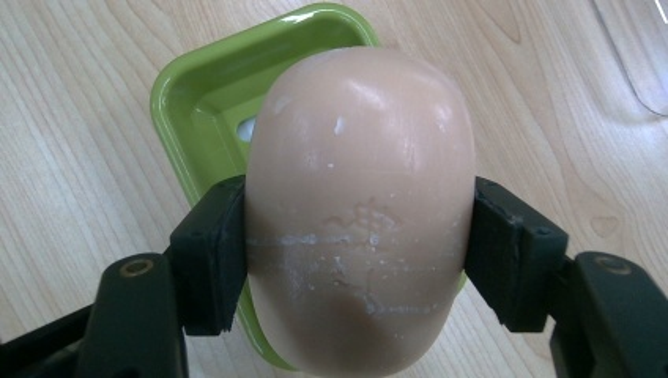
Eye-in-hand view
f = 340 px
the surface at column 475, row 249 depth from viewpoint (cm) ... 8.4
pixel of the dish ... column 200, row 95
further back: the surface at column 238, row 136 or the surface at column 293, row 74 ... surface at column 238, row 136
